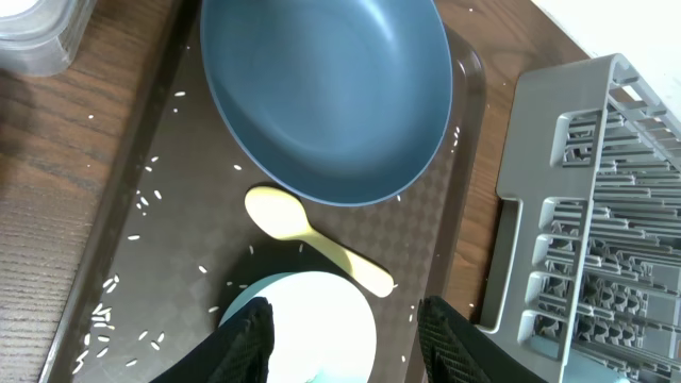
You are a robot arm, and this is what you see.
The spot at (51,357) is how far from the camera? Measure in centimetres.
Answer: ~19.6 cm
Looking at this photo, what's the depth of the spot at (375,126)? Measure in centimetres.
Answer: ~30.7 cm
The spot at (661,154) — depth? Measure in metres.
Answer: ~0.446 m
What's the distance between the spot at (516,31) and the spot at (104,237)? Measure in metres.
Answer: ~0.481 m
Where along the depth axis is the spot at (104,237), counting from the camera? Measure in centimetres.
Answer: ~20.7 cm
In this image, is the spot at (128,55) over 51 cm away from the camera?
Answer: nope
